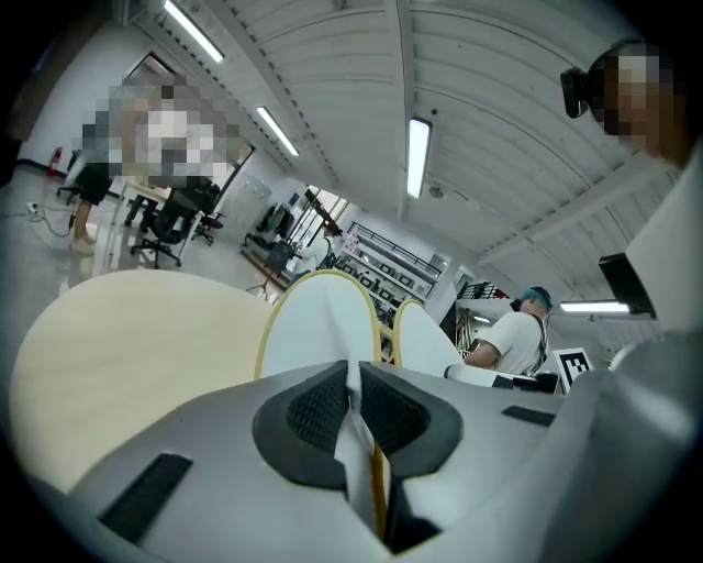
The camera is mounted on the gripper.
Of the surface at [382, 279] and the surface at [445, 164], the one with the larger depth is the surface at [382, 279].
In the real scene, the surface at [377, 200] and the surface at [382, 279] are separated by 2.0 meters, point to point.
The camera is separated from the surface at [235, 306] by 0.6 meters.
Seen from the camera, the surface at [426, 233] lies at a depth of 3.5 meters.
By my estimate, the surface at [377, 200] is 3.8 meters from the camera.
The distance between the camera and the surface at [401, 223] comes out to 3.7 meters.
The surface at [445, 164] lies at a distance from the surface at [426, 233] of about 1.9 meters.
